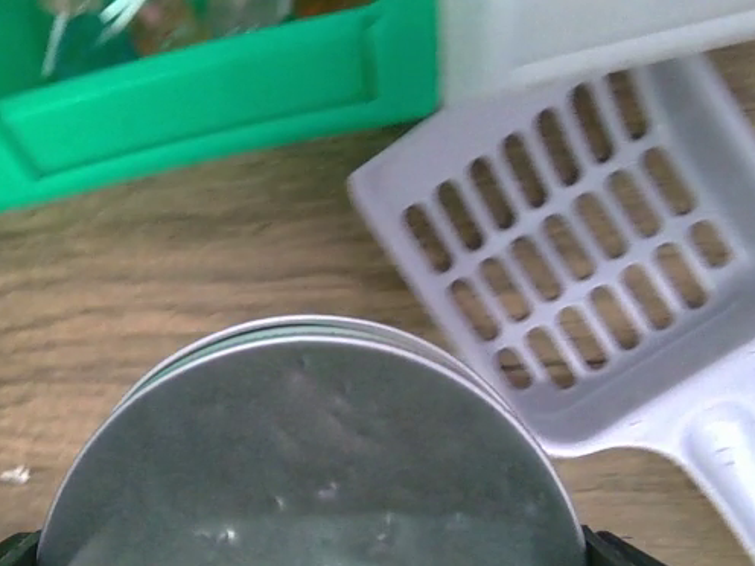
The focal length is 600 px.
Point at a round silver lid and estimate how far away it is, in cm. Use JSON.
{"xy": [309, 527], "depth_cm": 8.1}
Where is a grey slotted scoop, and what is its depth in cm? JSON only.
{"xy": [611, 283], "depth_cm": 17.3}
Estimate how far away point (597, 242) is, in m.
0.17
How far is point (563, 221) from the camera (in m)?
0.17
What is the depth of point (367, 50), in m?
0.13
